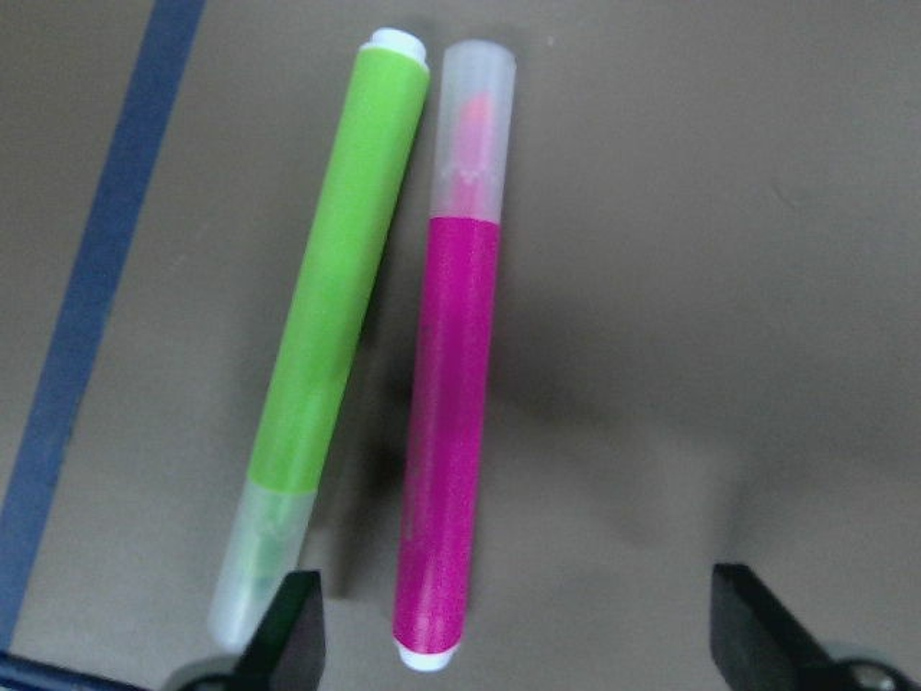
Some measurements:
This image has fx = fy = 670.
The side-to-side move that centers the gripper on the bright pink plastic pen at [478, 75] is 0.9 cm to the left.
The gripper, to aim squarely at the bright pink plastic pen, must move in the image up.
